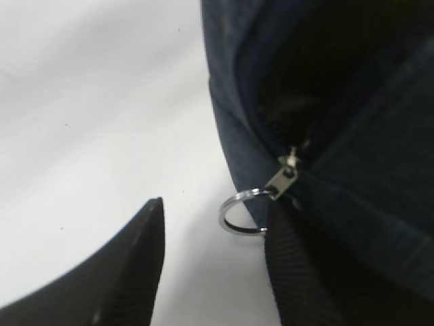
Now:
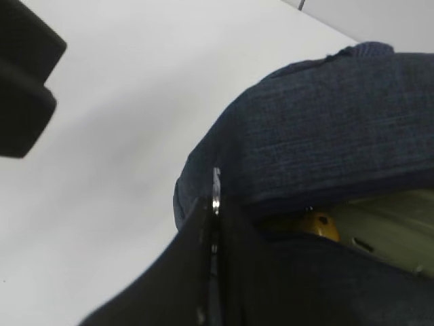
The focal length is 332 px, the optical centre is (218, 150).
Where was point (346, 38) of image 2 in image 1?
out of view
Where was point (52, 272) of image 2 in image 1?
[71, 250]
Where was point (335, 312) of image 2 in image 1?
on the gripper
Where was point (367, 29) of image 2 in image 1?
out of view
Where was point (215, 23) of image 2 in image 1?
out of view
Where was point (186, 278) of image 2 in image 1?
on the gripper
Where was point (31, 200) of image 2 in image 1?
[36, 160]
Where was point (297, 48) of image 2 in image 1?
out of view
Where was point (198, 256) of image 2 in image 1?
on the gripper
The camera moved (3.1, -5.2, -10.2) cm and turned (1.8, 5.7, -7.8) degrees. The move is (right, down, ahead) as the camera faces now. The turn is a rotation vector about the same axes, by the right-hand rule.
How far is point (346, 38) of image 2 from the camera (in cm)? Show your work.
In image 1: out of view, so can't triangulate
Depth ~ 53.7 cm
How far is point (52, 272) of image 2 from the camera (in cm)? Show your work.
In image 1: (71, 250)
Lens distortion: small
With the camera's turn undone = (71, 250) rotated by (-1.8, -5.7, 7.8) degrees = (14, 243)
Parallax in x = 14 - 52 = -38 px
Pixels from centre = 14 - 218 = -204 px
Depth = (focal length * move right - pixels from centre * move ahead) / parallax = (332 * 3.1 - (-204) * (-10.2)) / (-38) = (1029.2 - 2080.8) / (-38) = -1051.6 / (-38) = 27.7 cm
